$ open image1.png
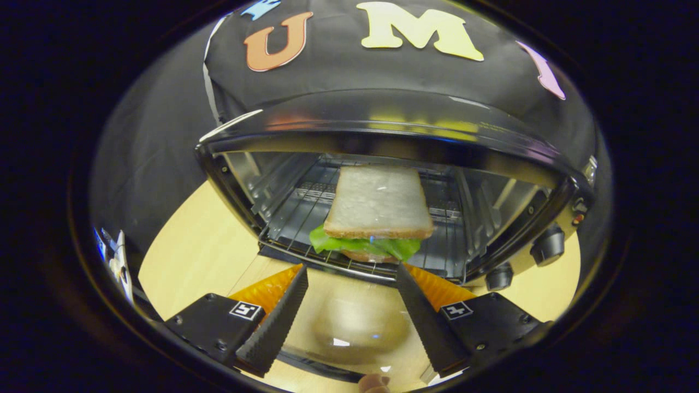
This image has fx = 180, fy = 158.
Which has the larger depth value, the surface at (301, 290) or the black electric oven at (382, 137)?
surface at (301, 290)
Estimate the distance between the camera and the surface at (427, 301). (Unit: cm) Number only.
7.9
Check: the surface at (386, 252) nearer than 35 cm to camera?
yes
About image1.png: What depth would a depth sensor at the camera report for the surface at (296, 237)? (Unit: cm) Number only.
23.2
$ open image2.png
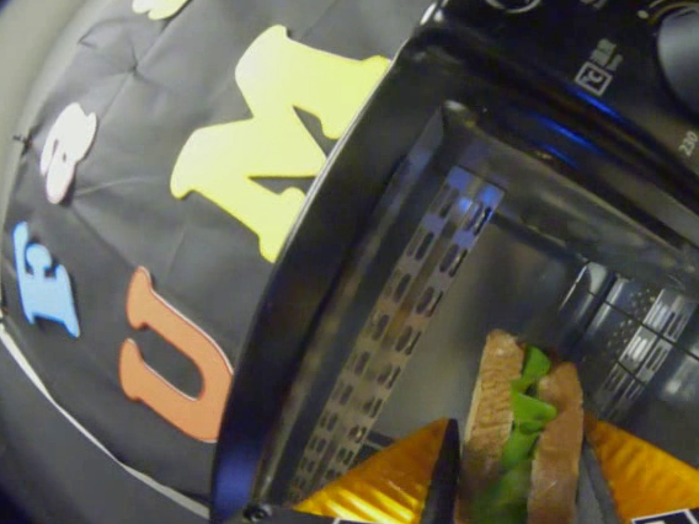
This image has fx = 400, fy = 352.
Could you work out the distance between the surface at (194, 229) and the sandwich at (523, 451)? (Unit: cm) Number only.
62.3
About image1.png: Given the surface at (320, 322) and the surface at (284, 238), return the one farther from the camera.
surface at (284, 238)
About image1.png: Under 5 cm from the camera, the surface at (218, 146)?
no
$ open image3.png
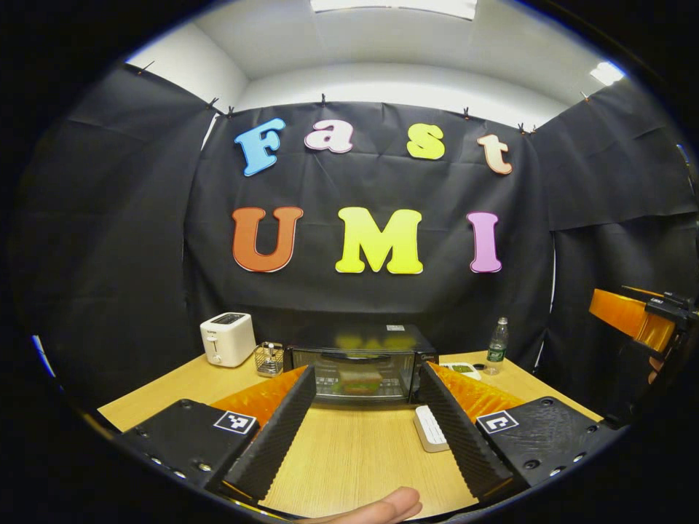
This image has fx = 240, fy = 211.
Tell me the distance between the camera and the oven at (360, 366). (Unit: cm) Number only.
45.5
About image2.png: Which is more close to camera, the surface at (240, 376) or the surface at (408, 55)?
surface at (408, 55)
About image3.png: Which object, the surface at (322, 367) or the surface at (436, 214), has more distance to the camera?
surface at (436, 214)
